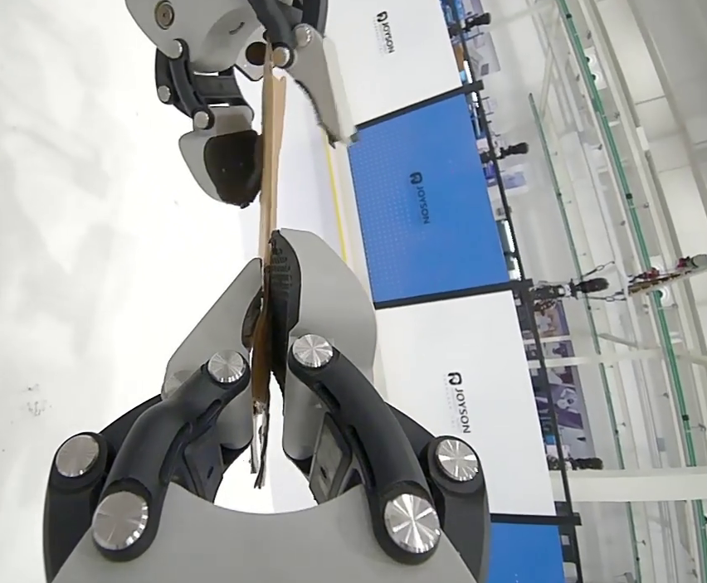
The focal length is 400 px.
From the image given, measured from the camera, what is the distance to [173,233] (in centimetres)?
44.1

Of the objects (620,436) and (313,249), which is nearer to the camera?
(313,249)

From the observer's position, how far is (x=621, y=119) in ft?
17.41

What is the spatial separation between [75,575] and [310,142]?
280.9cm

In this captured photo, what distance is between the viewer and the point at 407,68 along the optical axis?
10.137 ft

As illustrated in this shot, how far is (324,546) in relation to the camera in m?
0.06

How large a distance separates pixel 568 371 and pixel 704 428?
1.43m

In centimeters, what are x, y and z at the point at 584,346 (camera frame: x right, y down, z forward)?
(271.3, 67.6, 527.9)

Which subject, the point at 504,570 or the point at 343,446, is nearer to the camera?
the point at 343,446

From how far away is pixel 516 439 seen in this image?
114.31 inches

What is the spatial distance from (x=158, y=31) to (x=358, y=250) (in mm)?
3021

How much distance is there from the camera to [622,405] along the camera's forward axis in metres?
5.15

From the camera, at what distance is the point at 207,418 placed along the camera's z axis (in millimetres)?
82

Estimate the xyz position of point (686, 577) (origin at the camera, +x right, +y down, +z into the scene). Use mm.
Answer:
(3697, 3178, 4938)

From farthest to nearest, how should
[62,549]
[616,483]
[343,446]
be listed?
[616,483] → [343,446] → [62,549]

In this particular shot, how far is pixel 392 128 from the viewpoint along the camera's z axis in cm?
314.7

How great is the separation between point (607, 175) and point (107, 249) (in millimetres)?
6283

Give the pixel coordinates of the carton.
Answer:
(272, 171)
